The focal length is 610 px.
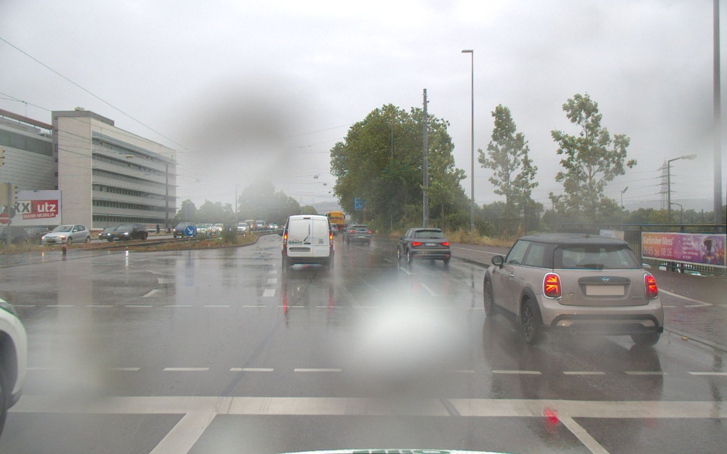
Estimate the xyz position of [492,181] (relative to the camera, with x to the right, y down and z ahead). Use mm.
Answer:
(7412, -2383, 36722)

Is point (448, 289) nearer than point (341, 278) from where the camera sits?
No

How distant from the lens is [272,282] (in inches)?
645

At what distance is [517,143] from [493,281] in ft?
88.0

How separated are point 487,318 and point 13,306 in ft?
25.3

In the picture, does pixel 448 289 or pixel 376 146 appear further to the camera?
pixel 376 146

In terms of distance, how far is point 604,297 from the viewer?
734cm

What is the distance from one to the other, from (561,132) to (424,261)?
8.93 metres

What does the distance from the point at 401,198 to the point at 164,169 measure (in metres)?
33.6

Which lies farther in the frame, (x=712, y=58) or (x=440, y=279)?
(x=440, y=279)

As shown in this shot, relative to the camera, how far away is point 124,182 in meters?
33.1

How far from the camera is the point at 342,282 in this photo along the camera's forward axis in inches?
659

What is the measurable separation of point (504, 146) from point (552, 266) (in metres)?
30.5

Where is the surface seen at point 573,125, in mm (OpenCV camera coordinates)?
(9028, -4139, 27041)

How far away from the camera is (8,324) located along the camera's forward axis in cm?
408

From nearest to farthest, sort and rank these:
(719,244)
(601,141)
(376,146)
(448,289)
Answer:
(719,244) < (448,289) < (601,141) < (376,146)

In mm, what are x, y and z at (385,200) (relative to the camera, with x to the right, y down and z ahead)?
(1786, -2453, 68767)

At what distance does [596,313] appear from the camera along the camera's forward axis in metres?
7.27

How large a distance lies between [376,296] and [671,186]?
20473 mm

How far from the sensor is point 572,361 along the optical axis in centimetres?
714

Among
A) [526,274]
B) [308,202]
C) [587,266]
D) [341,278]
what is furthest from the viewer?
[308,202]

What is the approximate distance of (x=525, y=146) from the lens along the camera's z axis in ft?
119

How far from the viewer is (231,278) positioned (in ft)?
126
